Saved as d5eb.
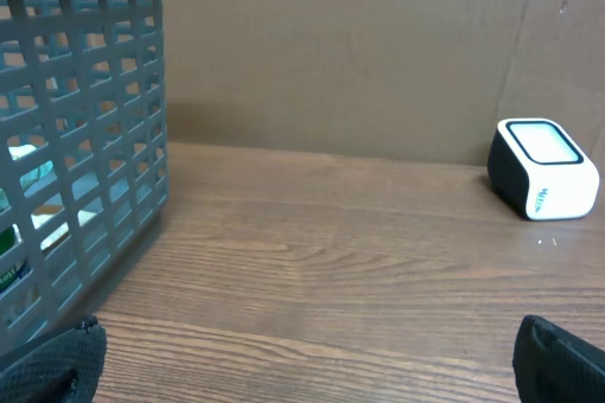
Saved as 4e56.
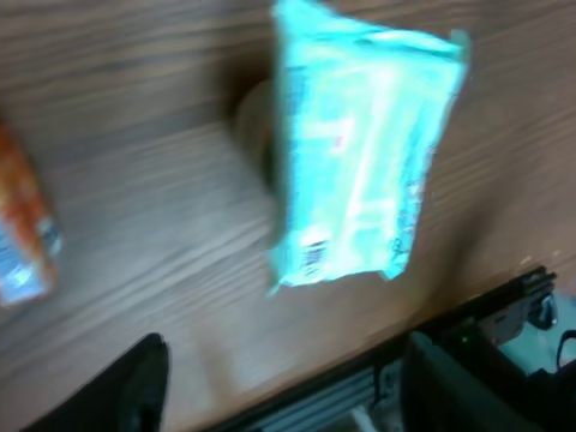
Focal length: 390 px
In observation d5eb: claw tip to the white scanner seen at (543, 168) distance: 447 millimetres
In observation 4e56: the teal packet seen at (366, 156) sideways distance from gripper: Right 35 millimetres
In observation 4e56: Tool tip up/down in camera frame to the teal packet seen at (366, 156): Up
